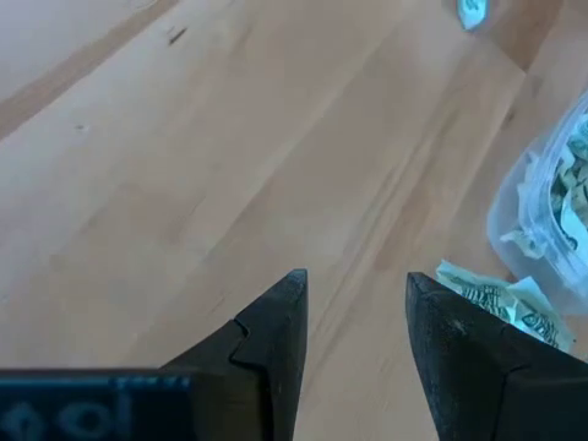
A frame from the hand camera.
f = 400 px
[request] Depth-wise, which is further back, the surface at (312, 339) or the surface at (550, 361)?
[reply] The surface at (312, 339) is the farther one.
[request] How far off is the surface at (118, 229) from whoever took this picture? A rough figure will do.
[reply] Roughly 16 centimeters.
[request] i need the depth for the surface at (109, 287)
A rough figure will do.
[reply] About 16 centimeters from the camera.
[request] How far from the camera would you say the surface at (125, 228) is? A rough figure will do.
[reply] The depth is 16 centimeters.
